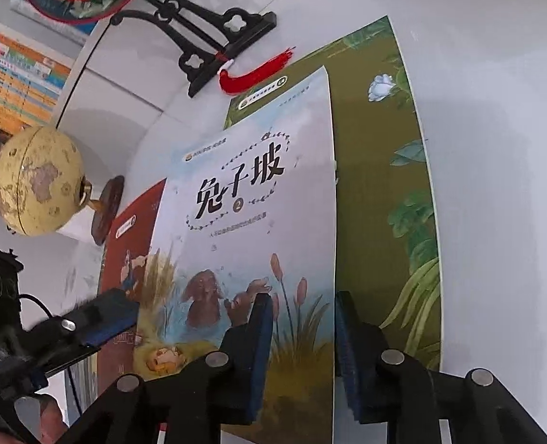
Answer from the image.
**Question:** Please report the distance between the lens and the spot at column 354, row 244. I need it in inches. Roughly is fine. Tell me briefly.
**Answer:** Roughly 5 inches from the viewpoint.

**Question:** Let me know the depth of the spot at column 353, row 271. I need it in inches. Roughly is fine. Tell me briefly.
**Answer:** 5 inches from the camera.

**Question:** Tell me the distance from the viewpoint to the spot at column 201, row 107. I need it in inches. Roughly is fine. Tell me briefly.
**Answer:** Roughly 14 inches from the viewpoint.

**Question:** Please compute the straight-line distance between the spot at column 499, row 332 and the spot at column 354, row 244. I need it in inches. Roughly is fine. Tell me briefly.
**Answer:** roughly 3 inches

